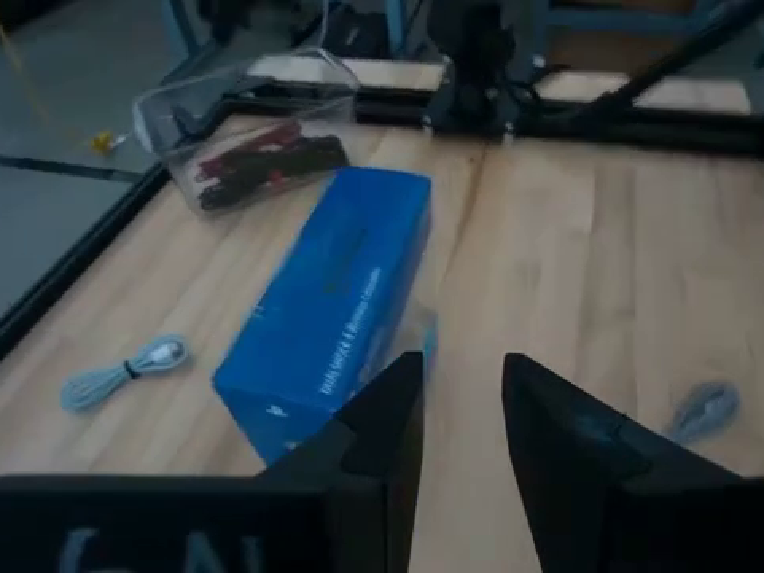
Operator: Is the blue box @ (303,358) less than 40 cm from the gripper's fingertips? Return JSON.
Robot: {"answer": true}
